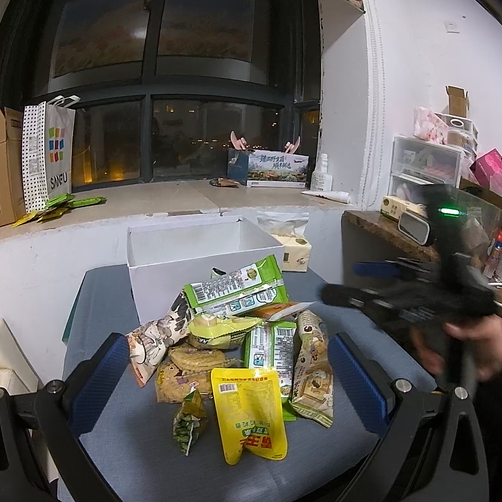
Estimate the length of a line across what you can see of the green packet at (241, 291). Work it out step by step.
True span: about 14.8 cm
Edge pixels: (192, 309), (281, 277)
Span in the image = sqrt((281 - 192)^2 + (309 - 277)^2) = 95 px
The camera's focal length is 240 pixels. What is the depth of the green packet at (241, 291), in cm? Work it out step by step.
Depth = focal length * true span / span in the image = 240 * 14.8 / 95 = 37.4 cm
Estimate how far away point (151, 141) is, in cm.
94.4
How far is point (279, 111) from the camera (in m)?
1.071
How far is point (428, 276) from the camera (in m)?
0.175
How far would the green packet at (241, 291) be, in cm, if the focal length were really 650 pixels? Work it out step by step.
Depth = focal length * true span / span in the image = 650 * 14.8 / 95 = 101.3 cm
